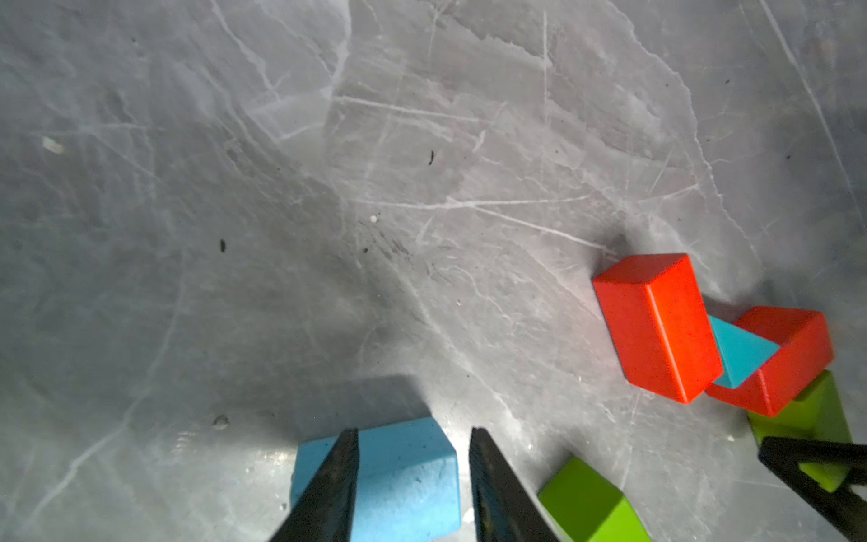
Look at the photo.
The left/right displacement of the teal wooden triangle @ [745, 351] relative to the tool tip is 6.3 inches right.
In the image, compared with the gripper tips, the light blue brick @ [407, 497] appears lower.
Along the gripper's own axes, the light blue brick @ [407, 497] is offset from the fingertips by 0.2 inches left, 0.7 inches down and 0.2 inches back.
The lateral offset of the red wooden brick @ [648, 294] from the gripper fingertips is 3.9 inches right.
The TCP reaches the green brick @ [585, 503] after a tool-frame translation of 2.9 inches right, 2.4 inches down and 0.6 inches forward.
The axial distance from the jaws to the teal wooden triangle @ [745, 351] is 2.1 inches.
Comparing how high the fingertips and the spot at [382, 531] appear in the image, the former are higher.
